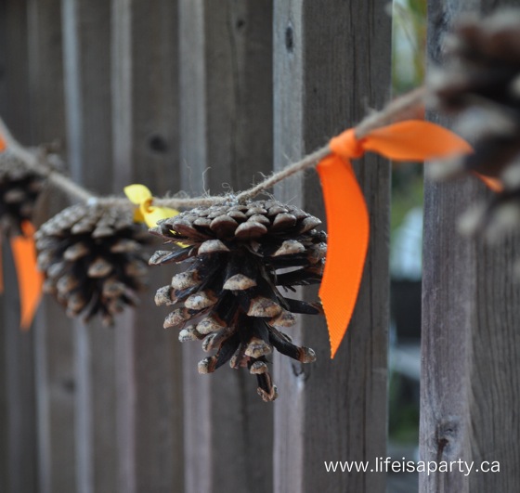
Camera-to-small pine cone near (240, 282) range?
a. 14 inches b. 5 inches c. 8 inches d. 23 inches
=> a
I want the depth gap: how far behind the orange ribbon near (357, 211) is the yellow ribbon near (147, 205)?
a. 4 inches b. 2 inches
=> a
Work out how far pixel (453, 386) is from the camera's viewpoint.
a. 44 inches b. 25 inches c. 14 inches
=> c
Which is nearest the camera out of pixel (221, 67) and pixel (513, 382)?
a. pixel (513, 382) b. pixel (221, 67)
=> a
